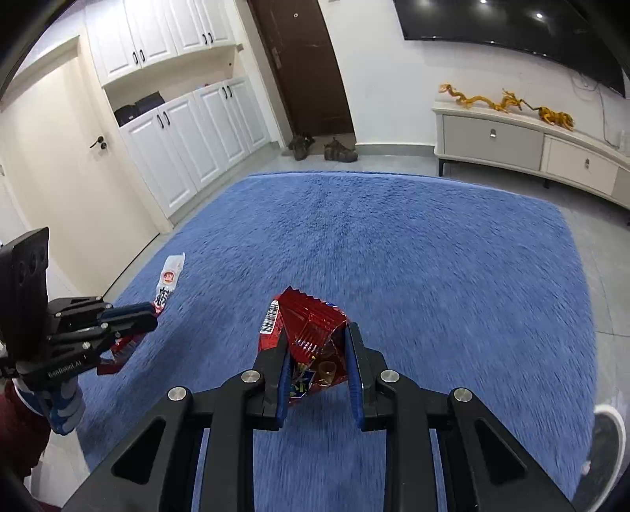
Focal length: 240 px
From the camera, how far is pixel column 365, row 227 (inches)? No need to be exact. 11 inches
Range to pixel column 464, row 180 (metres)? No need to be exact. 1.10 metres
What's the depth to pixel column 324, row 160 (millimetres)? 1745 millimetres
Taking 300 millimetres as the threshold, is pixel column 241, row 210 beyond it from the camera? Yes
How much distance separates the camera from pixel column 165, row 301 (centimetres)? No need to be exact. 18 centimetres
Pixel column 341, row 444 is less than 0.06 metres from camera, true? No
